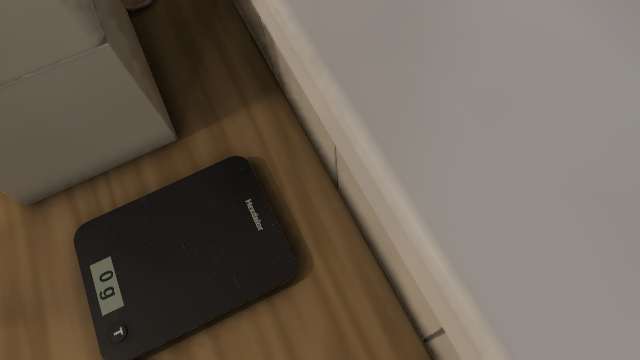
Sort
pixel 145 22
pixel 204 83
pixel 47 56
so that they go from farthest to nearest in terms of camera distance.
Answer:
1. pixel 145 22
2. pixel 204 83
3. pixel 47 56

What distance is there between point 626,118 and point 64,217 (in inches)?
22.62

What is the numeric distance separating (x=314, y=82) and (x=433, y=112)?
0.039 m

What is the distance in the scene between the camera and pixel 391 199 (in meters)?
0.118

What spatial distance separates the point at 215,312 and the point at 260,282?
55 mm

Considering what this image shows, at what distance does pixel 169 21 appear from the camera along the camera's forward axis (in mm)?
656

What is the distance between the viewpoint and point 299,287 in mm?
475

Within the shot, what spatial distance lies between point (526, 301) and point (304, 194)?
0.424 meters

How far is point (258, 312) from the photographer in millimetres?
467

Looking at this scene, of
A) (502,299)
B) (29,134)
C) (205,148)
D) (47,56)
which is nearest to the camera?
(502,299)

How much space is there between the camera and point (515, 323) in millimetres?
100

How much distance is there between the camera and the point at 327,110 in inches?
5.44

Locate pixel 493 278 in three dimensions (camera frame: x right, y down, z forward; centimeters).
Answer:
(4.2, 2.4, 10.5)

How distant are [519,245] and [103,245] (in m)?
0.488

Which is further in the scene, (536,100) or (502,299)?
(536,100)

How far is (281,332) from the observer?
1.498ft

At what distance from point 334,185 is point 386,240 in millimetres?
130

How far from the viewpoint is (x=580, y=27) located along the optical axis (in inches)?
5.30

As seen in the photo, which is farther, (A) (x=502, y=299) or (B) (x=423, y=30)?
(B) (x=423, y=30)

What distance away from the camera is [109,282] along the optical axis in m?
0.473

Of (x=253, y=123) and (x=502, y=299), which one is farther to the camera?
(x=253, y=123)

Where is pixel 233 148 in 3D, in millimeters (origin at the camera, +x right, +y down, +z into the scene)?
(-110, -40, 555)

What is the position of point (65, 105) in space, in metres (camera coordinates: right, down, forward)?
(-0.257, -0.075, 0.439)
